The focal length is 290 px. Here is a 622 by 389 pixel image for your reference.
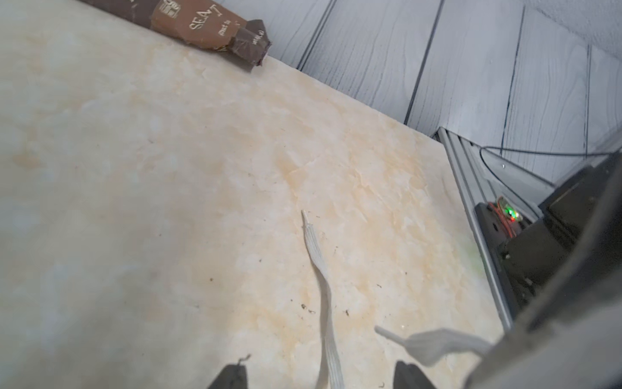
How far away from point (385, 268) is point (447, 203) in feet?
0.587

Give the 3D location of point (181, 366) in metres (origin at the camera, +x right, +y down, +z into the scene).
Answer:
(-0.071, 0.088, 0.154)

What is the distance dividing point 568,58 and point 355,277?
1.754 ft

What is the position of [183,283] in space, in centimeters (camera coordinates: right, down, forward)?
(-8.1, 5.4, 18.3)

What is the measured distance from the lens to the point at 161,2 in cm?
37.3

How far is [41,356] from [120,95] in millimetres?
215

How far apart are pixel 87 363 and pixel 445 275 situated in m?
0.292

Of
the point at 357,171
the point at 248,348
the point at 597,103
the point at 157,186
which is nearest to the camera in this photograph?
the point at 248,348

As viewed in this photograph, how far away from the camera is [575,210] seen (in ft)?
0.913

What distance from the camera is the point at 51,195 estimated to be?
7.36 inches

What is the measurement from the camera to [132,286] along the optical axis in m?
0.170

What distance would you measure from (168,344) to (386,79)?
0.514 m

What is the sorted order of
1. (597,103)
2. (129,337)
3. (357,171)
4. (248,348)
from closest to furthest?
(129,337) → (248,348) → (357,171) → (597,103)

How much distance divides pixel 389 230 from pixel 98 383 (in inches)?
10.05

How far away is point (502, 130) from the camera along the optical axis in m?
0.567

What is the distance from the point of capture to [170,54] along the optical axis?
35.4 cm

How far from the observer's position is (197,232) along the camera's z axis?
0.693ft

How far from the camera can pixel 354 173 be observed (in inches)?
13.66

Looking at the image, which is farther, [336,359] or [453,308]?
[453,308]

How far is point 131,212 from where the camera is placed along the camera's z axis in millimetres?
201

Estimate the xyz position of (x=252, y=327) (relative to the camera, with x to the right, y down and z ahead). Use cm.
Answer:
(-3.7, 8.0, 18.3)

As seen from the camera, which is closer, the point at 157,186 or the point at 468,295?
the point at 157,186

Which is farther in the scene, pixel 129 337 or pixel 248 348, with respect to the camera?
pixel 248 348
